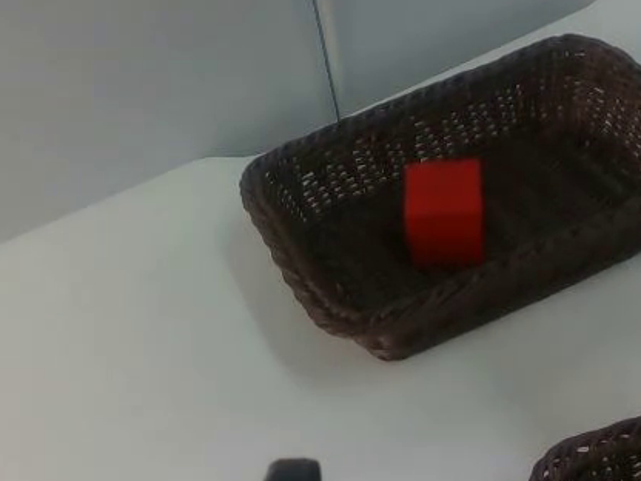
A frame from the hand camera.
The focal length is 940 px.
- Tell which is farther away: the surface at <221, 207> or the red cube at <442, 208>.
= surface at <221, 207>
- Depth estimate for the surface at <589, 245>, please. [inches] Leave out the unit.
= 22.4
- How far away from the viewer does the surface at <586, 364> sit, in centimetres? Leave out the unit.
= 57.5
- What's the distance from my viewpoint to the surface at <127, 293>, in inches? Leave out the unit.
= 27.4
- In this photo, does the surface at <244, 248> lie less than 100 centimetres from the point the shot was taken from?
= yes
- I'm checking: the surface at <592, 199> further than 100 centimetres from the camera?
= no
